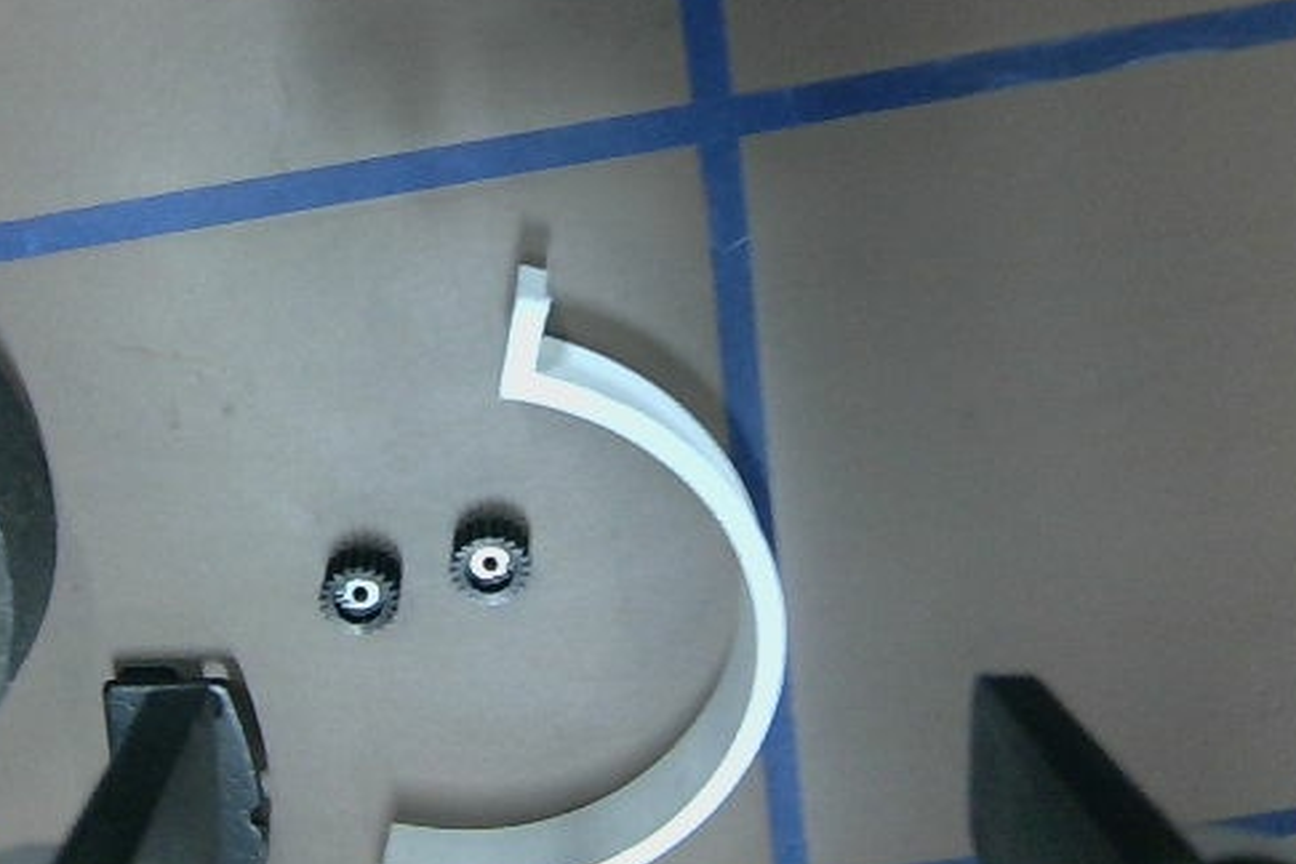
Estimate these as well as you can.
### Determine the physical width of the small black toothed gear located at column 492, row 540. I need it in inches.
0.8 in.

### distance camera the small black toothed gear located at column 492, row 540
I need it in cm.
32.6 cm.

